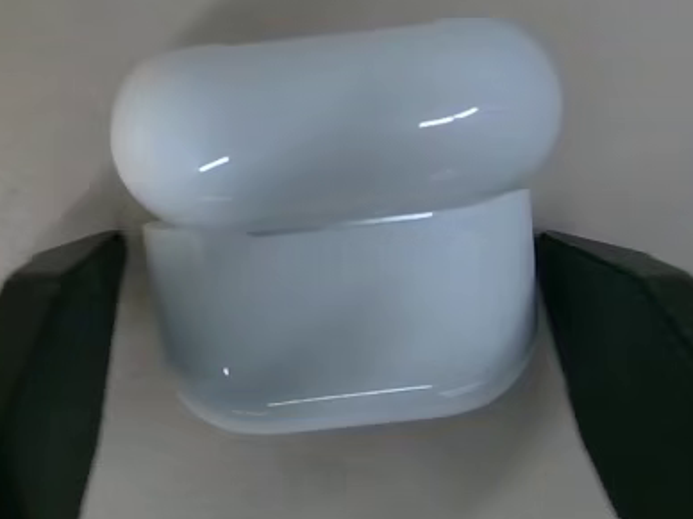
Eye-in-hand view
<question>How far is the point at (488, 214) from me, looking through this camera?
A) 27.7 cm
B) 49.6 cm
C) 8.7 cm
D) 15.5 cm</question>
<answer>C</answer>
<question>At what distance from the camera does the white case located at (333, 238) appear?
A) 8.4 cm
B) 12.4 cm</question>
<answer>A</answer>
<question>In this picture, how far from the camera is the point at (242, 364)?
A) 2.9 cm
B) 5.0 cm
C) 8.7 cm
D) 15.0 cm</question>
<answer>C</answer>
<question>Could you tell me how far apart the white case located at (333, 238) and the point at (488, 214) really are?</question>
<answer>1.9 cm</answer>
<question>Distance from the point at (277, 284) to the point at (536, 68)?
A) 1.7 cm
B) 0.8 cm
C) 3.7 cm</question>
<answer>C</answer>
